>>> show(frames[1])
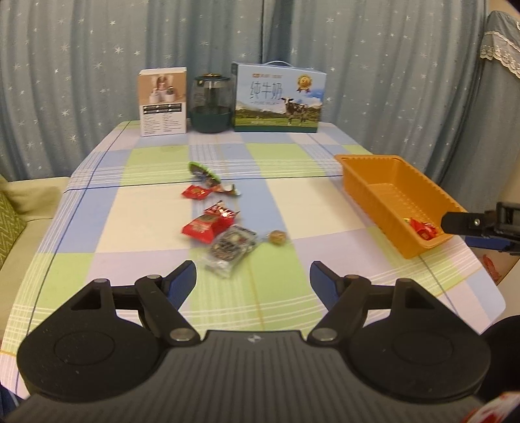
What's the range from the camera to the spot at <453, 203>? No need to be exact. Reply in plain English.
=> The z-distance from the camera to the spot at <453, 203> is 0.37 meters.
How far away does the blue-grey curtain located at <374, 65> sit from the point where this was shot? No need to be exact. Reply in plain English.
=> The blue-grey curtain located at <374, 65> has a depth from the camera of 0.81 meters.
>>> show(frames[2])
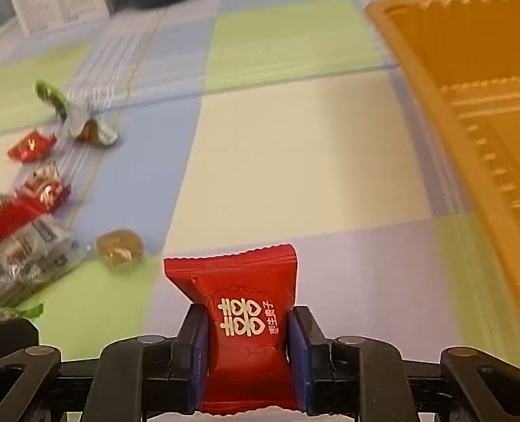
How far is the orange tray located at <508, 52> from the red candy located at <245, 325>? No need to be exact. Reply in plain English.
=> The Euclidean distance from the orange tray located at <508, 52> to the red candy located at <245, 325> measures 0.31 meters.
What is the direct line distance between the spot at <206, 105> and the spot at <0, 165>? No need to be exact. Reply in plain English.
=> The spot at <206, 105> and the spot at <0, 165> are 0.18 meters apart.
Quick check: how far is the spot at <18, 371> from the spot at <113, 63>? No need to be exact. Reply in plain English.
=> distance from the spot at <18, 371> to the spot at <113, 63> is roughly 0.46 meters
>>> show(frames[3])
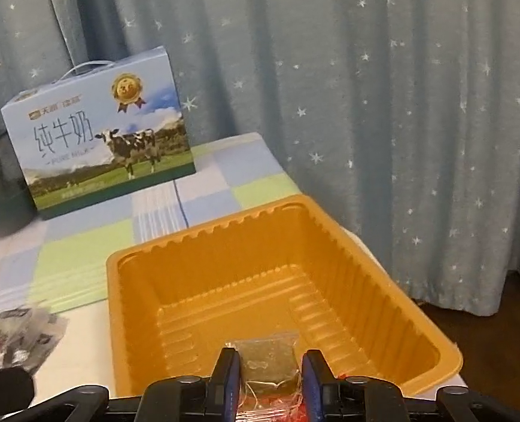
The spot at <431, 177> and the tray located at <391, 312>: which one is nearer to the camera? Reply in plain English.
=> Between the tray located at <391, 312> and the spot at <431, 177>, the nearer to the camera turns out to be the tray located at <391, 312>.
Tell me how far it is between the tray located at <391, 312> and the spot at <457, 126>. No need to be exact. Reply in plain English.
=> In the real scene, the tray located at <391, 312> and the spot at <457, 126> are separated by 0.91 meters, point to point.
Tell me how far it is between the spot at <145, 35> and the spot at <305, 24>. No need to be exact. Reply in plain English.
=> Going straight from the spot at <145, 35> to the spot at <305, 24> covers 0.32 meters.
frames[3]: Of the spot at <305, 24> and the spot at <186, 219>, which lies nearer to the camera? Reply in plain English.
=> Checking the spot at <305, 24> against the spot at <186, 219>, the one with less depth is the spot at <186, 219>.
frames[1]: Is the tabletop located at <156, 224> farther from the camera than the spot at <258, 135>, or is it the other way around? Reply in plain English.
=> Depth comparison of the tabletop located at <156, 224> and the spot at <258, 135>: the farther is the spot at <258, 135>.
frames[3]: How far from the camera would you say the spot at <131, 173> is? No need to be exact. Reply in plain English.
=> The camera depth at the spot at <131, 173> is 0.70 meters.
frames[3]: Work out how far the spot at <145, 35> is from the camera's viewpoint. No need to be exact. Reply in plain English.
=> The camera is separated from the spot at <145, 35> by 0.78 meters.
